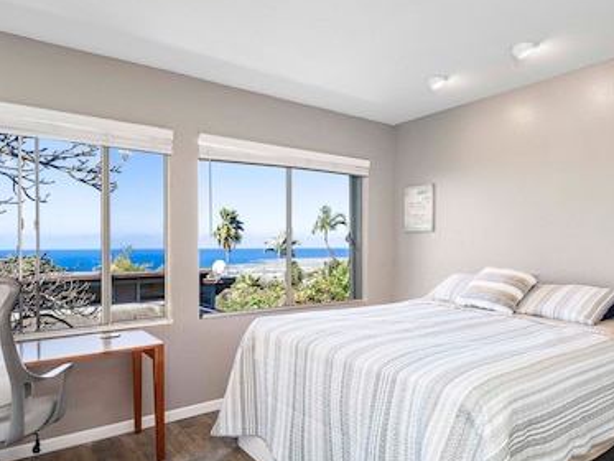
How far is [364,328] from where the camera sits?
2.45 m

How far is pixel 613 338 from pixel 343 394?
4.91 feet

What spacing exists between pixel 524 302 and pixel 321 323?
1447 mm

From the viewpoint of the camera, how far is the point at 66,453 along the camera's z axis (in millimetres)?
2911

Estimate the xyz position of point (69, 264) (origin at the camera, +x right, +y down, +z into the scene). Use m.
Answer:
(-1.57, 0.24, 3.17)

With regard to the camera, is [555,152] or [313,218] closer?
[555,152]

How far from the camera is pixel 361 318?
2750 mm

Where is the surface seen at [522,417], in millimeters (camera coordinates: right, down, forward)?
(797, 687, 1516)

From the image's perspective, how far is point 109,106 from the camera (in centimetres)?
325

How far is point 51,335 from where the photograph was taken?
10.0 ft

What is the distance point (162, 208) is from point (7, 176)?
923 mm

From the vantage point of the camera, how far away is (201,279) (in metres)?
3.63

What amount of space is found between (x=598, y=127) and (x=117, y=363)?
12.3 feet

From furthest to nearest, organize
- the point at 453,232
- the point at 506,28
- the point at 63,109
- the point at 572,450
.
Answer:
the point at 453,232
the point at 63,109
the point at 506,28
the point at 572,450

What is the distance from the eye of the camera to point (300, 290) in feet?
13.9

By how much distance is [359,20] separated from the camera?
101 inches

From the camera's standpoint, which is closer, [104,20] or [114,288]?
[104,20]

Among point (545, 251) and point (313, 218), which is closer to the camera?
point (545, 251)

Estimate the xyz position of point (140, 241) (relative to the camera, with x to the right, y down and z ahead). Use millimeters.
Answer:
(-1186, 87, 3396)

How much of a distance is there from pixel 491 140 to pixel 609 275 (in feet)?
4.88

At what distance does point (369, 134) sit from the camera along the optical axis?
460 centimetres

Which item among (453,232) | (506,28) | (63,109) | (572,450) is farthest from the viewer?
(453,232)

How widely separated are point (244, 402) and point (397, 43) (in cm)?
245
